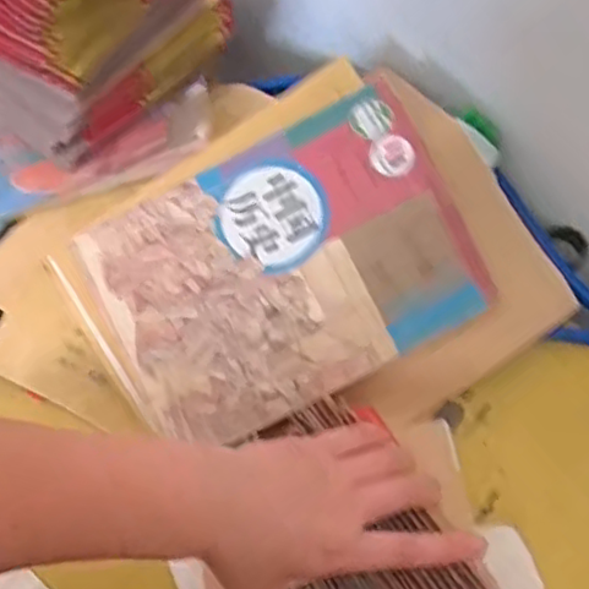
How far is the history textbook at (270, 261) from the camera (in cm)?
54.6
